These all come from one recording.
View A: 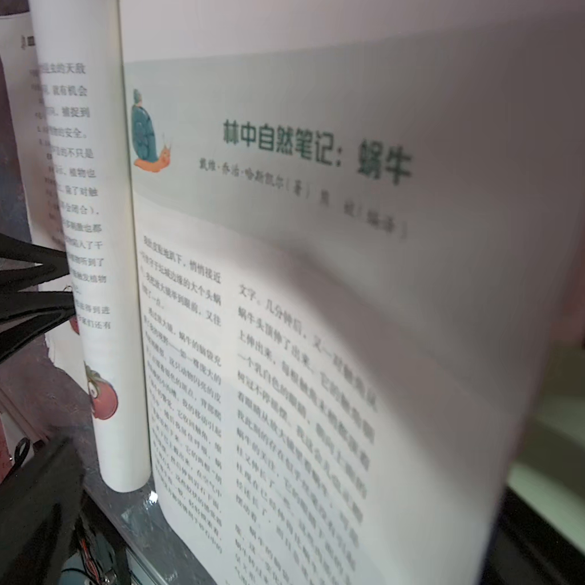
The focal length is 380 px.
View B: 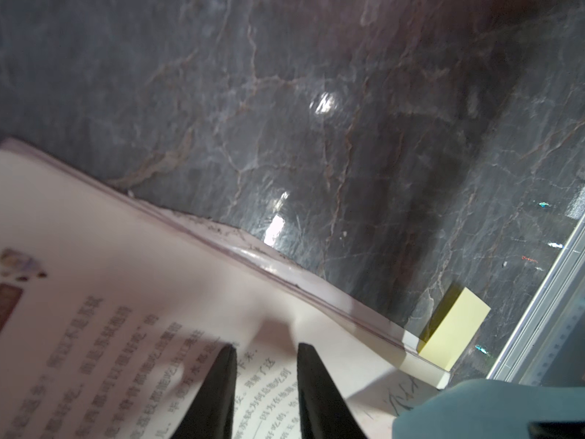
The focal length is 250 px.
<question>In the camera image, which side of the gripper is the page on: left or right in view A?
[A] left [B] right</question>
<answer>[A] left</answer>
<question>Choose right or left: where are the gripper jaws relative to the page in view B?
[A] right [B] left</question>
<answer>[A] right</answer>
